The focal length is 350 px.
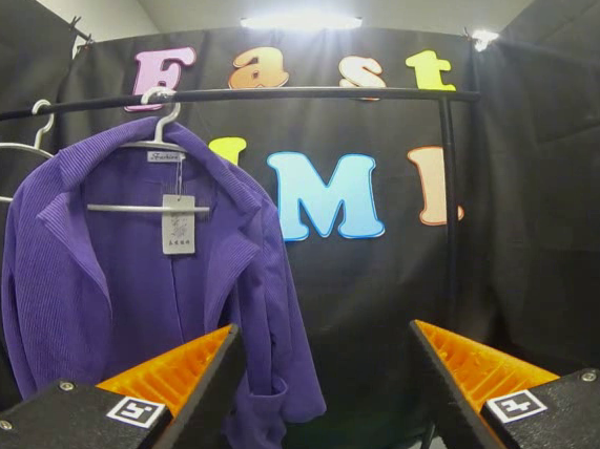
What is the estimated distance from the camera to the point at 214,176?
433 millimetres

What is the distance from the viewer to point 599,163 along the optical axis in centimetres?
54.0

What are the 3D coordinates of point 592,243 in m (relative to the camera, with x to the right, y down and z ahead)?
(0.677, 0.088, 0.570)

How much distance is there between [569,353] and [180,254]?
0.91 meters

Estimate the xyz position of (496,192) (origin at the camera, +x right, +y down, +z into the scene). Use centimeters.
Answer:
(60.9, -9.4, 91.6)

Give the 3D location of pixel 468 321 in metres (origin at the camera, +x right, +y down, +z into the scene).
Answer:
(0.515, 0.368, 0.931)

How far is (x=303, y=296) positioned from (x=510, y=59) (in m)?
1.10

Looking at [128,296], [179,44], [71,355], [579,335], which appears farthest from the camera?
[179,44]

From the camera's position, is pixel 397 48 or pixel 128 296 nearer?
pixel 128 296

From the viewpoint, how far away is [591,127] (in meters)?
0.55

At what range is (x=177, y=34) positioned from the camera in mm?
1149

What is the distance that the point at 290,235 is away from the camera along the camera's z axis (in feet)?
3.09

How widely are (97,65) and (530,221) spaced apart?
5.755 ft

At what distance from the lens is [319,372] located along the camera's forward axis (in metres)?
0.86

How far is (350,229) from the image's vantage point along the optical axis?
3.105ft

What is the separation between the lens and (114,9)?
1838 mm

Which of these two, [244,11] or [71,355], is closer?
[71,355]

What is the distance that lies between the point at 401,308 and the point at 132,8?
3089 millimetres

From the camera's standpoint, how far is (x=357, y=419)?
0.88 m

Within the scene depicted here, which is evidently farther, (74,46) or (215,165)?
(74,46)

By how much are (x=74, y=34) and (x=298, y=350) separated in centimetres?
170.3

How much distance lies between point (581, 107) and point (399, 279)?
0.73m

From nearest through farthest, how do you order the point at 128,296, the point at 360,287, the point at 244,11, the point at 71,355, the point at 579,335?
the point at 71,355
the point at 128,296
the point at 579,335
the point at 360,287
the point at 244,11
